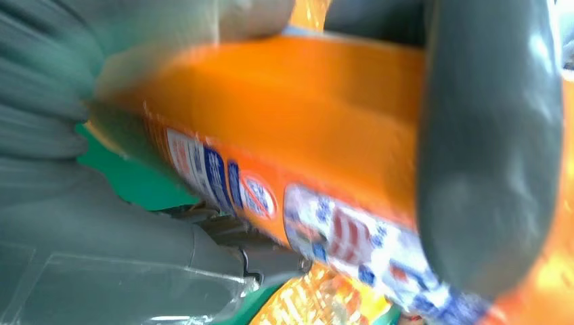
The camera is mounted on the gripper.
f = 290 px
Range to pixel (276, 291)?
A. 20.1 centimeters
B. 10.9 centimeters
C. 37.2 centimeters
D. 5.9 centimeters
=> C.
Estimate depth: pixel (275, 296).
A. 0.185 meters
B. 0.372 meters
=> B.
